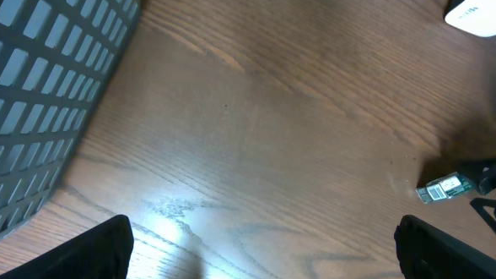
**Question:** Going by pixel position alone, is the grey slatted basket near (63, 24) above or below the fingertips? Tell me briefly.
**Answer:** In the photo, the grey slatted basket near (63, 24) is above the fingertips.

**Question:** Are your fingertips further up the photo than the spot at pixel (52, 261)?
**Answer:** Yes.

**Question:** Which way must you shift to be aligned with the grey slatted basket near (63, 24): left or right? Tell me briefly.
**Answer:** My answer: left.

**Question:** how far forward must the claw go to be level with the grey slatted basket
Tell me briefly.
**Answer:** About 159 millimeters, forward only.

